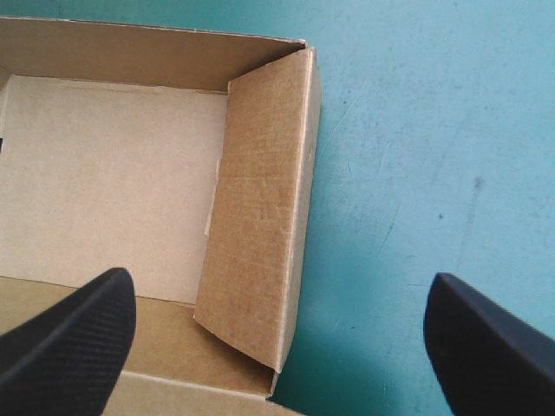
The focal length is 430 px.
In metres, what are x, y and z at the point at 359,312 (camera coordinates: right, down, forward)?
(0.063, 0.095, 0.327)

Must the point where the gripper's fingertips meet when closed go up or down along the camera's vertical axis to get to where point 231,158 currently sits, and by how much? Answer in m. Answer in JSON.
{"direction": "up", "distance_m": 0.053}

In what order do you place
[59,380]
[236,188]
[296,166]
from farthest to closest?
[236,188]
[296,166]
[59,380]

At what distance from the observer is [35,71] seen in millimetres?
372

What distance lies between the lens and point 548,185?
32.0 cm

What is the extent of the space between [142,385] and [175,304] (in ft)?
0.387

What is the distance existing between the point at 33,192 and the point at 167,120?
5.19 inches

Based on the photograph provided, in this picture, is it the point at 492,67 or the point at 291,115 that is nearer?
the point at 291,115

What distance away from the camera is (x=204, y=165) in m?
0.356

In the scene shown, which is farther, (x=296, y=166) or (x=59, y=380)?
(x=296, y=166)

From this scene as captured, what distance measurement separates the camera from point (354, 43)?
0.353 m

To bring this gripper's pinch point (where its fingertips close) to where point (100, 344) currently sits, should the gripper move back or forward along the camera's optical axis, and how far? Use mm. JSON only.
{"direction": "back", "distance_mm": 21}

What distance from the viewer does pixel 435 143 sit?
0.335 metres

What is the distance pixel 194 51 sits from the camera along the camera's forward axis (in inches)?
11.42

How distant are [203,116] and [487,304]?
0.296 meters

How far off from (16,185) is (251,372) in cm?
27.0

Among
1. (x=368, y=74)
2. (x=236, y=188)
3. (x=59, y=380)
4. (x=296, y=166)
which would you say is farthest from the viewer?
(x=368, y=74)

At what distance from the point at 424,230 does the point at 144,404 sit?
0.733 ft

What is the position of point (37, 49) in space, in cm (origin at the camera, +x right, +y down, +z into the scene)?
(-17.8, -10.3, 32.4)

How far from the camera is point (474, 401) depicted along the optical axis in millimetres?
96

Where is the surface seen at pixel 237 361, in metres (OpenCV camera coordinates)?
(-0.023, 0.102, 0.253)

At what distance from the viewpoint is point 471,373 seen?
9.8 cm

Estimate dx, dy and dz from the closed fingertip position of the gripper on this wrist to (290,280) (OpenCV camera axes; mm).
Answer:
(6, 18, 111)

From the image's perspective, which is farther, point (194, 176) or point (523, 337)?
point (194, 176)

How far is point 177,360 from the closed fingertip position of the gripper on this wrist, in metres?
0.151

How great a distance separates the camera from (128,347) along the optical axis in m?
0.119

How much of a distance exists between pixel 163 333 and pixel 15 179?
0.675 ft
